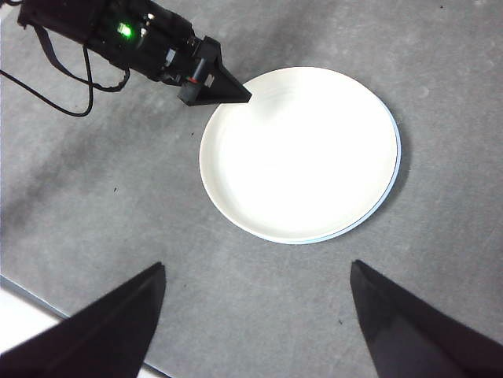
How much do the fingers need to go left or right to get in line with the white plate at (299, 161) in cm? Round it.
Answer:
5 cm to the right
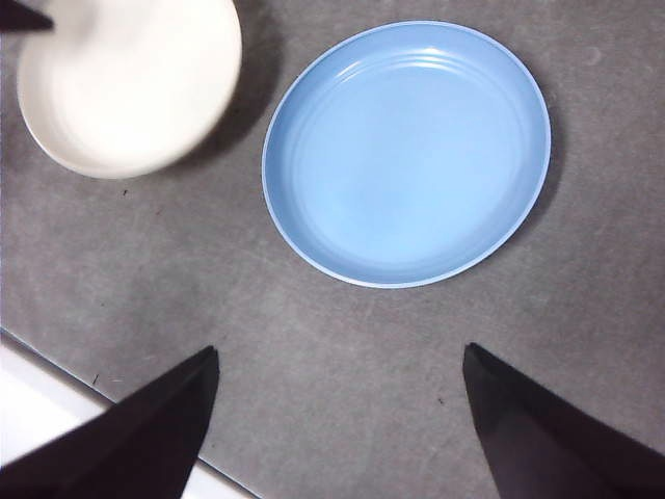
How much do the fingers need to go left or right to get in line with the blue plate at (407, 146) in cm? Round it.
Answer:
5 cm to the right
